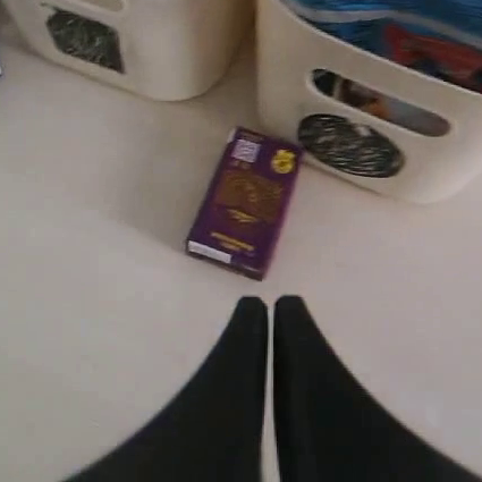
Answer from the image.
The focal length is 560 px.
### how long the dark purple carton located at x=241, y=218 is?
Roughly 8.8cm at its longest.

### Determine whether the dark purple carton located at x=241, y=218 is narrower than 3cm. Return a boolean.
false

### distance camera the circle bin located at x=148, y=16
Around 31.2cm.

